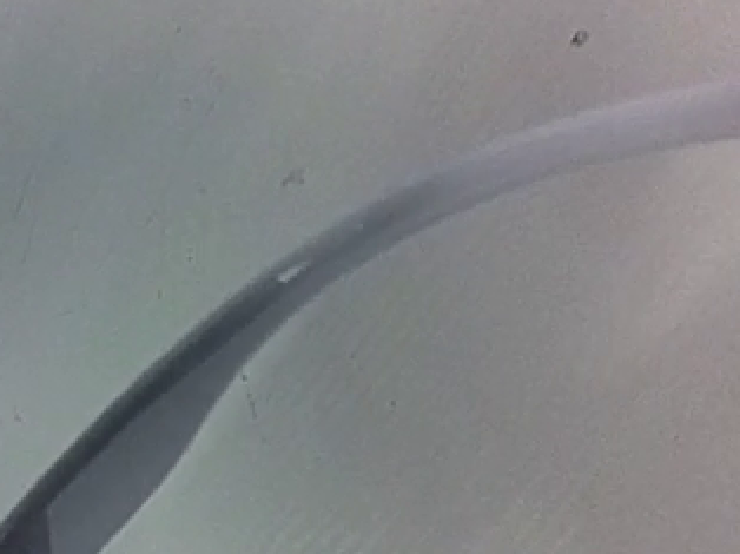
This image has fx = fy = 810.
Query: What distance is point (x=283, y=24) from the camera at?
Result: It's 237 millimeters away.
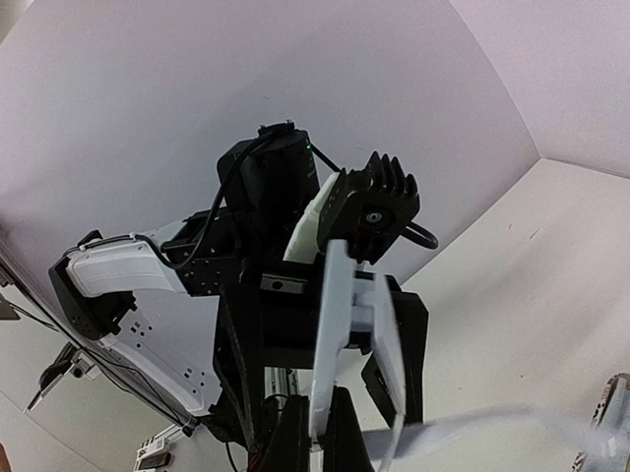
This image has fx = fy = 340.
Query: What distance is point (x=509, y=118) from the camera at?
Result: It's 623 millimeters away.
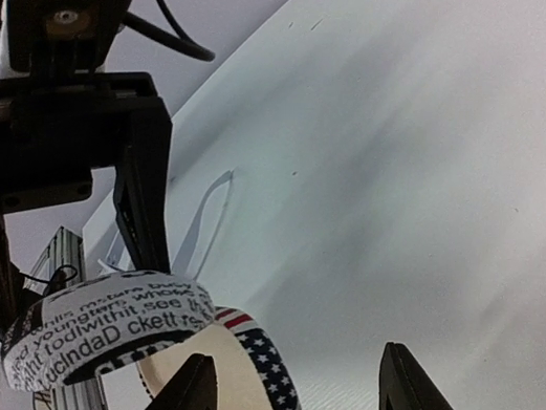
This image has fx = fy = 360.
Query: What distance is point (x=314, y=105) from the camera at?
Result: It's 377 millimeters away.
